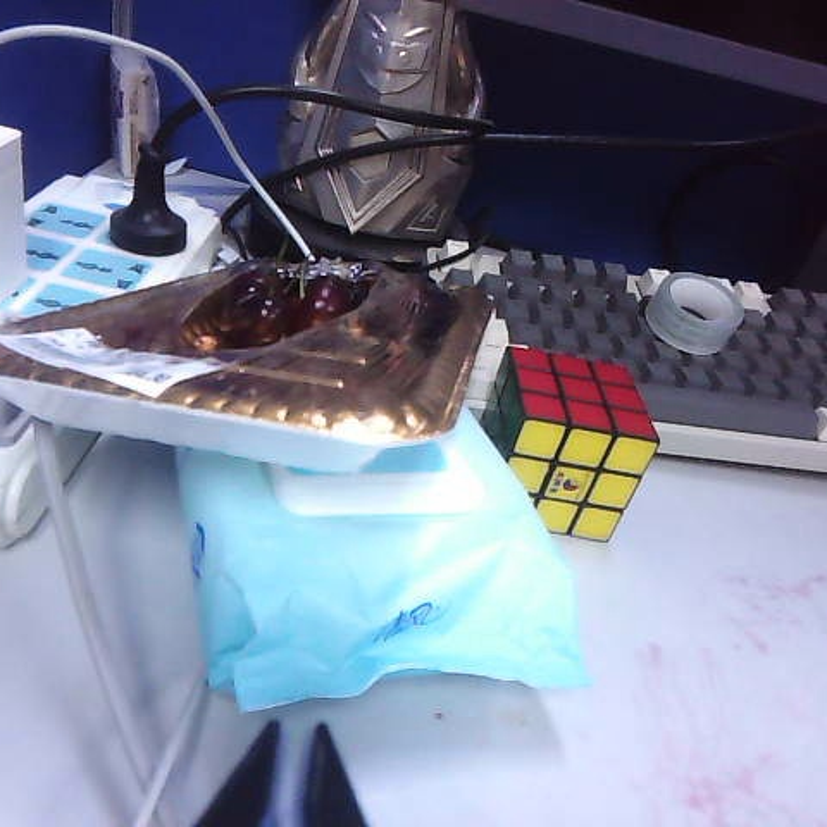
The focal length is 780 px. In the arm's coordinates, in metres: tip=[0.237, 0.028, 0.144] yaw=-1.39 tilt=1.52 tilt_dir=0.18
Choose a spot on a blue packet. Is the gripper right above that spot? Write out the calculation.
Blue packet: pixel (378, 586)
Going straight down, the gripper lands: below the picture
Error right in the picture: about 0.023 m
Error up in the picture: about 0.109 m
Picture right, in the arm's axes = (cos(yaw), sin(yaw)) = (cos(-1.39), sin(-1.39)) = (0.180, -0.984)
Picture up, in the arm's axes = (-sin(yaw), cos(yaw)) = (0.984, 0.180)
Move = error right * picture right + error up * picture up = 0.023 * (0.180, -0.984) + 0.109 * (0.984, 0.180) = (0.111, -0.003) m
Target = tip + move = (0.237, 0.028) + (0.111, -0.003) = (0.348, 0.025) m
Length of the move = sqrt(0.111^2 + (-0.003)^2) = 0.111 m
Lined up (within 0.02 m)? 0.111 >= 0.02, so no
